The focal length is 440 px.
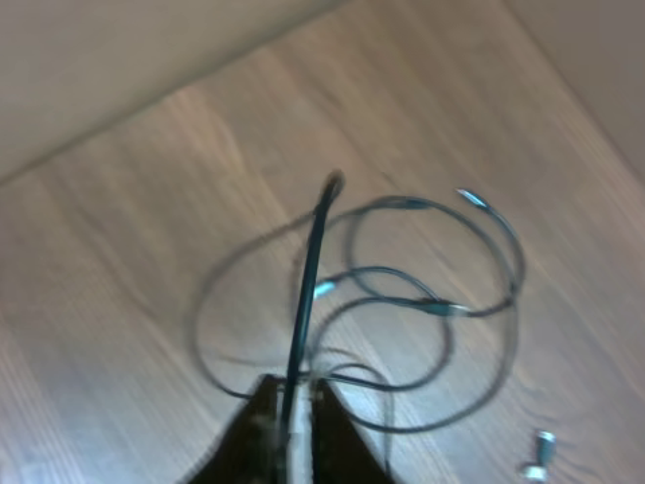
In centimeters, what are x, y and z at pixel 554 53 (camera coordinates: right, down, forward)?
(27.9, -22.8, 53.7)

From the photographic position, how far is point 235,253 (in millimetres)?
439

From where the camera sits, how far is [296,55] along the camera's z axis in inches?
19.36

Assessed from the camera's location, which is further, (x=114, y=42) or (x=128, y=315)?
(x=128, y=315)

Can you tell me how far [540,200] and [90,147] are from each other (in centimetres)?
49.3

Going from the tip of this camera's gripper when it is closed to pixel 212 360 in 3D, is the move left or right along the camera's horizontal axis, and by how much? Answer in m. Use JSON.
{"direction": "left", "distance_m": 0.100}

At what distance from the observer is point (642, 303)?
50.3 cm

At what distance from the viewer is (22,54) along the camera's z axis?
318mm

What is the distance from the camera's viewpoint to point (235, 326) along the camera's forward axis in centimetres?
42.6

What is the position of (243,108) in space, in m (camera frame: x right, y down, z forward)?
(-0.086, -0.145, 0.470)

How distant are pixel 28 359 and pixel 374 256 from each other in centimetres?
34.9

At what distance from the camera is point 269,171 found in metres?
0.46

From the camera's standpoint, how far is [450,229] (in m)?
0.48

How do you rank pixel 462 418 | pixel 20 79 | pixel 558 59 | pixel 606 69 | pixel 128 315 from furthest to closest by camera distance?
pixel 558 59
pixel 606 69
pixel 462 418
pixel 128 315
pixel 20 79

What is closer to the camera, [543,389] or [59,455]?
[59,455]

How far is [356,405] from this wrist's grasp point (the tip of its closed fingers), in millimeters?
361

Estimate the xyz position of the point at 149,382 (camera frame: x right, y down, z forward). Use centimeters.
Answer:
(-16.4, 13.3, 40.4)

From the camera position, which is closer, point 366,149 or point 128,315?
point 128,315

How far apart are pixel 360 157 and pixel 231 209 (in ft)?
0.49

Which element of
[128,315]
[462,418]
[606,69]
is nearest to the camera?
[128,315]

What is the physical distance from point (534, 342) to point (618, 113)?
10.98 inches

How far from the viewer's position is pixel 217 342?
0.42 meters

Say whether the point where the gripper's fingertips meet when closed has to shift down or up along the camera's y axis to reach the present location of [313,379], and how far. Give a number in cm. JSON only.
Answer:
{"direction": "down", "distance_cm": 10.1}

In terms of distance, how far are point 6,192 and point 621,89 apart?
0.66 meters

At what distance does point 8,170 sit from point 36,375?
20.0cm

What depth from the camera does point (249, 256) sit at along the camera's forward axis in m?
0.44

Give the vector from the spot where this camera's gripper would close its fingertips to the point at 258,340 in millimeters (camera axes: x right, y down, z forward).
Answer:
(-57, 63, 332)
